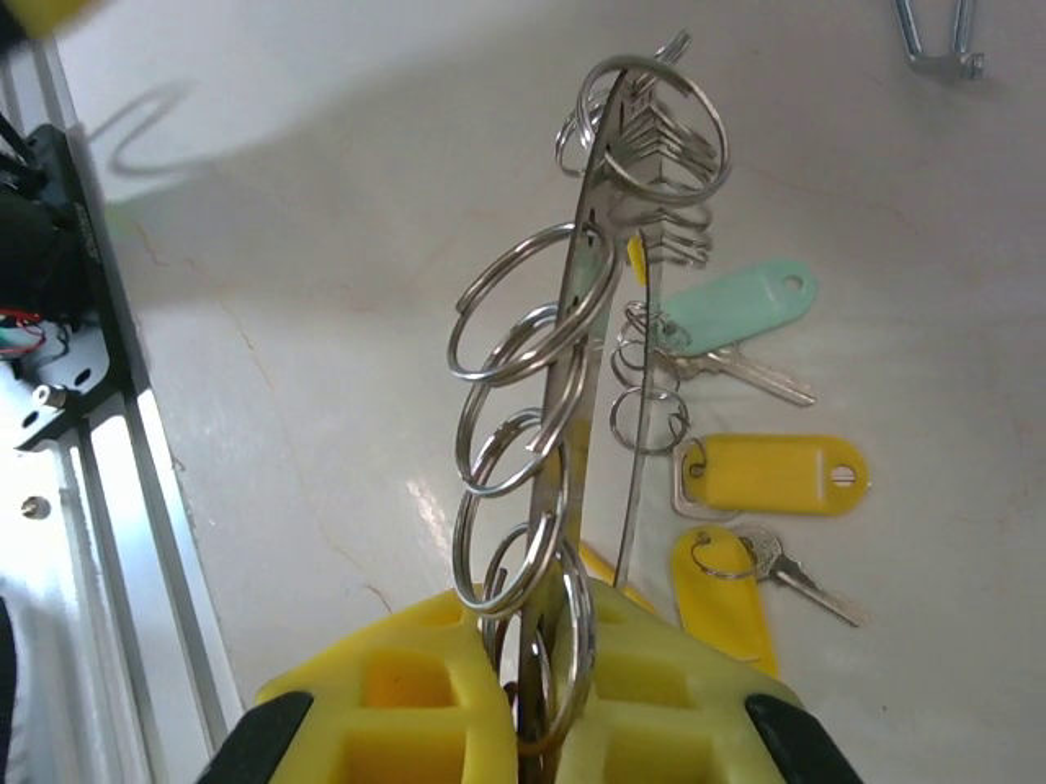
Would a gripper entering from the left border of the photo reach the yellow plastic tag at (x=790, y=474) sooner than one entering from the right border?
No
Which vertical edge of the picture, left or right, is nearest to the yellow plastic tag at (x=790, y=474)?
Right
